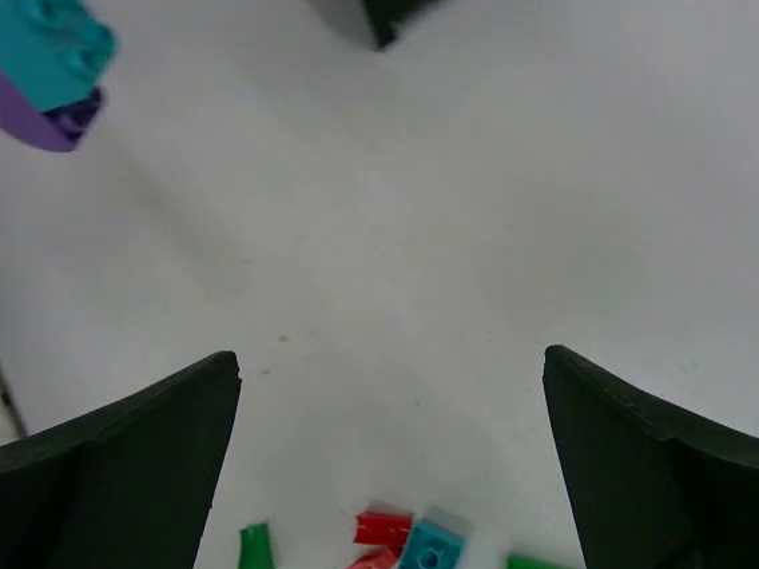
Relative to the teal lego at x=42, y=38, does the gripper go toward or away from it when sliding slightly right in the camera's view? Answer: Away from.
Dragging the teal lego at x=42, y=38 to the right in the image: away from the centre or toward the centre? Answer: Toward the centre.
